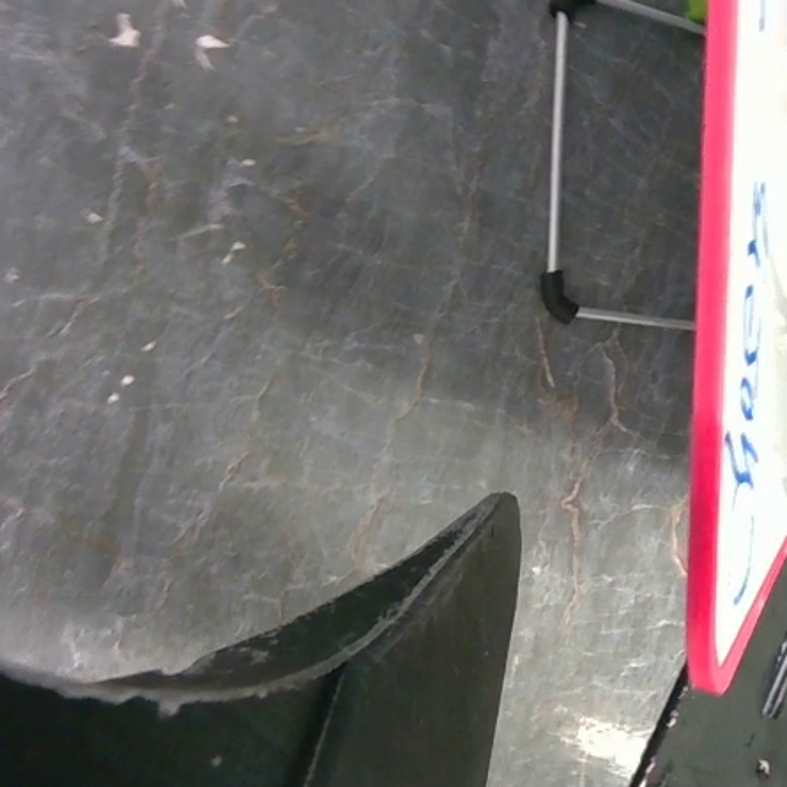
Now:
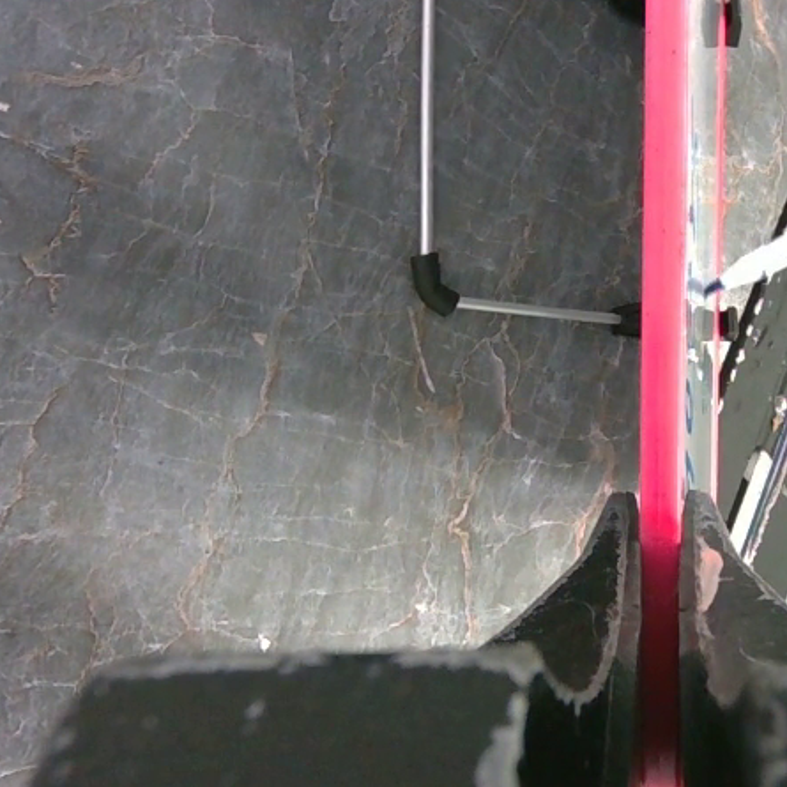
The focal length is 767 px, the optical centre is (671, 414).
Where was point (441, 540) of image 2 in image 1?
[555, 514]
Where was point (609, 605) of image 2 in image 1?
on the gripper
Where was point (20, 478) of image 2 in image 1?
[248, 439]
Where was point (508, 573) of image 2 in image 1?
[611, 548]
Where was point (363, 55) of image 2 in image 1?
[507, 108]
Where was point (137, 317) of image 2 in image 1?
[330, 320]
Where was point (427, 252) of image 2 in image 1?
[553, 269]
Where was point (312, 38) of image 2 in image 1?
[467, 96]
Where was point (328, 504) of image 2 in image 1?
[465, 477]
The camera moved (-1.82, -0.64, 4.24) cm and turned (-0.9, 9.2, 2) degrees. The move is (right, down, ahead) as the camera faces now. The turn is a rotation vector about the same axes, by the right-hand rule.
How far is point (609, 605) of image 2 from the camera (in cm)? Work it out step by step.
Same point in image 1: it moves with the camera, so can't triangulate
Estimated depth ≈ 9.2 cm
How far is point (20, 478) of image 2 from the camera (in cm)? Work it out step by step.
Same point in image 1: (248, 439)
Lens distortion: too large to triangulate
Estimated depth ≈ 21.6 cm
